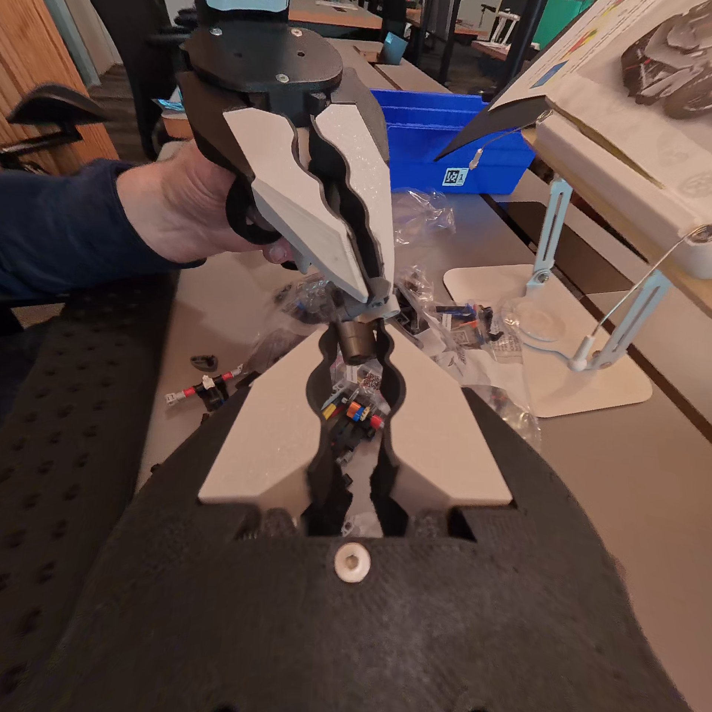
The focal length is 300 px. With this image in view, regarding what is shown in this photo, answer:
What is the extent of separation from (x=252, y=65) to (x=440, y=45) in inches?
211.47

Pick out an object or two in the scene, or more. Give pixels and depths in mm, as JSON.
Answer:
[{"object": "small axle assembly", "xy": [208, 387], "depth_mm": 260}, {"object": "white stand", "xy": [601, 369], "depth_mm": 324}, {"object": "black perforated mat", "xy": [77, 385], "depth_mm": 243}]

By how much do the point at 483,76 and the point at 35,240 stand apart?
15.218ft

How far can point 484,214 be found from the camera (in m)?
0.53

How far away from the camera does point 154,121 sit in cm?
108.0

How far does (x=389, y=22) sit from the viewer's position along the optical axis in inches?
131.13

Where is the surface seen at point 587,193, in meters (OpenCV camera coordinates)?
(0.184, -0.129, 0.238)

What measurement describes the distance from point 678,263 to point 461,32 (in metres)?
4.48

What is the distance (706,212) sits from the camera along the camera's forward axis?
0.17 meters

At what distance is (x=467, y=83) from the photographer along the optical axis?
3424 millimetres

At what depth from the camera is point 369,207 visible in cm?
12.4

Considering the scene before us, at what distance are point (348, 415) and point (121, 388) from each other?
0.19 m

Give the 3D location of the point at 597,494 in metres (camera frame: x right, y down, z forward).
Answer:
(0.201, 0.115, 0.248)

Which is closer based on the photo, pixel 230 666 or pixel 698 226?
pixel 230 666

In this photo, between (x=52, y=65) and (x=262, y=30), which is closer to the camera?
(x=262, y=30)

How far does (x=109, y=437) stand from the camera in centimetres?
22.1

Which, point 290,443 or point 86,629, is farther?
point 290,443

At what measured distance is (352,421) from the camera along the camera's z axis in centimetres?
25.7
